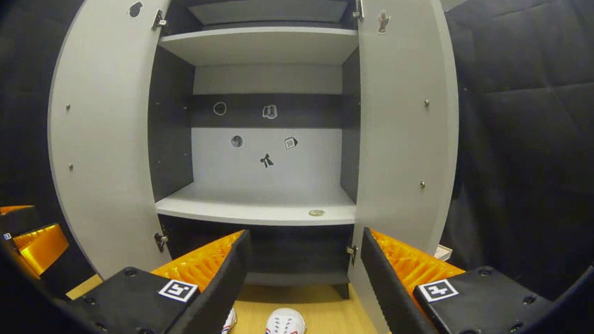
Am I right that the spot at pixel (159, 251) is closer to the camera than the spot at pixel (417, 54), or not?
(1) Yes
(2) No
2
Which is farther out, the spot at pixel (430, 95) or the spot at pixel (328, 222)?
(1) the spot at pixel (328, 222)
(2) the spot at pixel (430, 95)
1
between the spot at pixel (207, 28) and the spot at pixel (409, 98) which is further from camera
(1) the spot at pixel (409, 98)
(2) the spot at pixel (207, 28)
2
